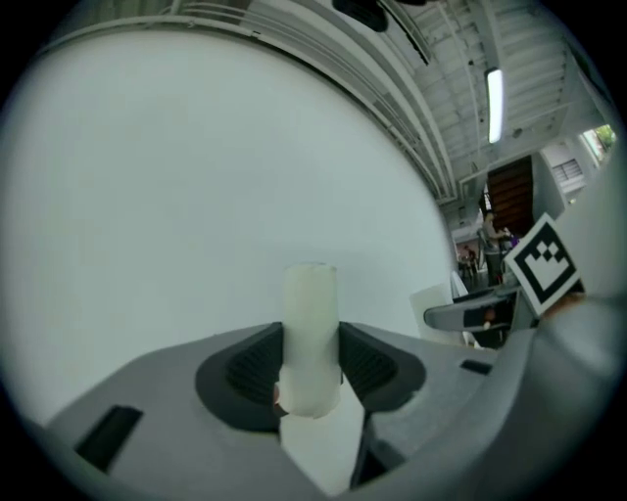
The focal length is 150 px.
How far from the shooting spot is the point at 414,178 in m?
1.313

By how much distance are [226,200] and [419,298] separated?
320 millimetres

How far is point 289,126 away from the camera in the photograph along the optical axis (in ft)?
1.069

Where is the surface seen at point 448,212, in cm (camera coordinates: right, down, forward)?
(297.3, -82.7, 255.0)

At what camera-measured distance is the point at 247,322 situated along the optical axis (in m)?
0.181

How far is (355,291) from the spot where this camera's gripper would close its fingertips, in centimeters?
23.1

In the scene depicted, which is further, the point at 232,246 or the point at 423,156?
the point at 423,156

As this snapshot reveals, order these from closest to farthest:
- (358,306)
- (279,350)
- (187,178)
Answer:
(279,350)
(187,178)
(358,306)

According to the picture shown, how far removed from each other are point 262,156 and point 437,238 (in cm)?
166.6

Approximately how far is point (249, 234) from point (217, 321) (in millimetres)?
129

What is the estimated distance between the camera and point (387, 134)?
3.829 feet

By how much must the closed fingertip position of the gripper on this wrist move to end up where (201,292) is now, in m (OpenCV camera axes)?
(-0.149, 0.000, 0.047)

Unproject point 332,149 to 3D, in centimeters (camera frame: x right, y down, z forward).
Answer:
(6.0, -32.2, 41.5)

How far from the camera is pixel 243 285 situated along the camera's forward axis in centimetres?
19.0

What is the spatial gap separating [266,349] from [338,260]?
243 mm

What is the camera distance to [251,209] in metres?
0.219

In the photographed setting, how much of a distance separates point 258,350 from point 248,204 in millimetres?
208

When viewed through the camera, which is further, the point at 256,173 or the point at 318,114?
the point at 318,114

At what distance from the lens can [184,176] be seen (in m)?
0.164

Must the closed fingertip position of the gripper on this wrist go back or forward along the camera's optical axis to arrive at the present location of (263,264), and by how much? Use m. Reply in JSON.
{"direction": "forward", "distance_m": 0.103}

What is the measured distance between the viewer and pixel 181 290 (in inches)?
5.63

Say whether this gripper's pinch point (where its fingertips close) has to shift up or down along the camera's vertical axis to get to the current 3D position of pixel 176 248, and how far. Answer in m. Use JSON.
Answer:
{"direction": "up", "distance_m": 0.056}

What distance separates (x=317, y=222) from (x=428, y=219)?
1327 mm

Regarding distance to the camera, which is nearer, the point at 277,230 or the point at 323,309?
the point at 323,309

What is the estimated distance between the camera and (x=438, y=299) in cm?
16.2

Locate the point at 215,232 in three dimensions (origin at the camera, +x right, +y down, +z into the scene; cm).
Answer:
(-13.5, -2.4, 18.1)

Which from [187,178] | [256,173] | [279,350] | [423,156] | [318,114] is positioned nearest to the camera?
[279,350]
